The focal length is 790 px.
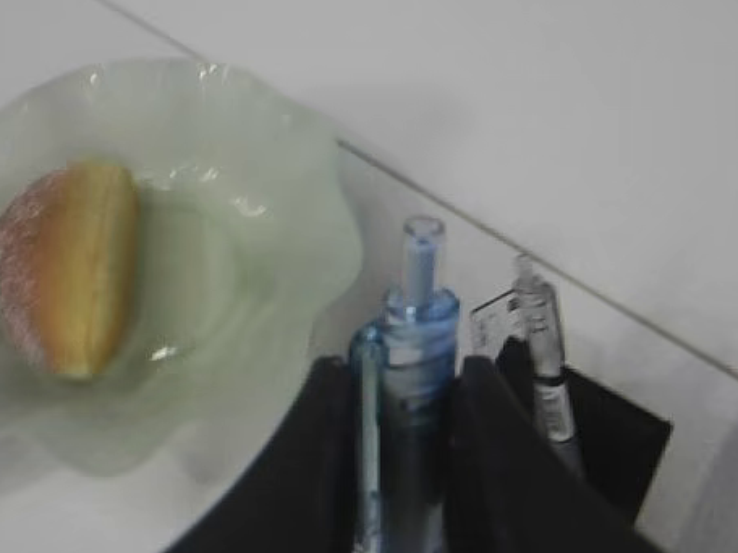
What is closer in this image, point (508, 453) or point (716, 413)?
point (508, 453)

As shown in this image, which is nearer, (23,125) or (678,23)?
(23,125)

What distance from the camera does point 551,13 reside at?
0.53 metres

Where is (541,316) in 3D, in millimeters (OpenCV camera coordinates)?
(63, 15, 291)

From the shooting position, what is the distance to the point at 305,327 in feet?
1.38

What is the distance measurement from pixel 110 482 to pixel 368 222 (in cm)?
19.0

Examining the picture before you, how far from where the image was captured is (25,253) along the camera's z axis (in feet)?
1.25

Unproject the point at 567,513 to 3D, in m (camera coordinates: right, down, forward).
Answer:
(0.019, 0.023, 0.079)

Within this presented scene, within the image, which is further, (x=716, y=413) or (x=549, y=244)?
(x=549, y=244)

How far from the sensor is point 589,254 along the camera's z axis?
45.4 centimetres

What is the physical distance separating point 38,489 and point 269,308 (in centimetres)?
13.8

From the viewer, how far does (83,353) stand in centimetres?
38.2

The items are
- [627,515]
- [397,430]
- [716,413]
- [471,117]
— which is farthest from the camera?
[471,117]

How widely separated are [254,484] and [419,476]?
3.9 cm

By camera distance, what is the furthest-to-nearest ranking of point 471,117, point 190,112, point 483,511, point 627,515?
point 471,117 → point 190,112 → point 627,515 → point 483,511

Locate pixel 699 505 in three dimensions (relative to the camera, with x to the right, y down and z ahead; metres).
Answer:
(0.162, 0.112, 0.394)

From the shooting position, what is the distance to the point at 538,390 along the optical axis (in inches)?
12.38

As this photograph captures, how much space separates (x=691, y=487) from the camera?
39.8 centimetres

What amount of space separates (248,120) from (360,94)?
90 mm

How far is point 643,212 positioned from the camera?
0.47 m

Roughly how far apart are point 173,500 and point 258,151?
18.7 cm

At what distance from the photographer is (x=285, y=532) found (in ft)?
0.25

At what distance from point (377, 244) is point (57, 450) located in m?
0.19
